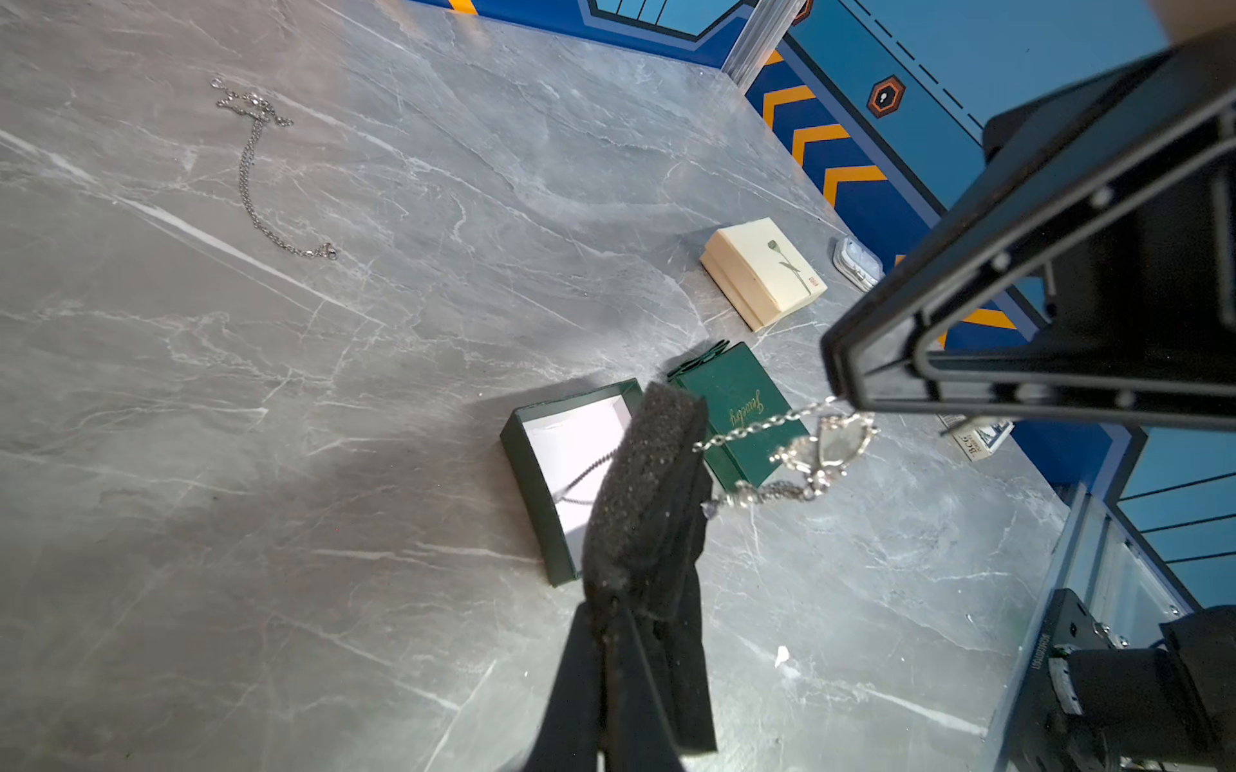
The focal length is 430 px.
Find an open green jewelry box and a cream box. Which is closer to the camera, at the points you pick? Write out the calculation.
Open green jewelry box: at (535, 468), depth ≈ 21.1 cm
Cream box: at (761, 271), depth ≈ 37.2 cm
Depths: 21.1 < 37.2
Closer: open green jewelry box
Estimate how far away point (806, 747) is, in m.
0.236
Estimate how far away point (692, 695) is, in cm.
10.5
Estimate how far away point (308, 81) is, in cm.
30.5
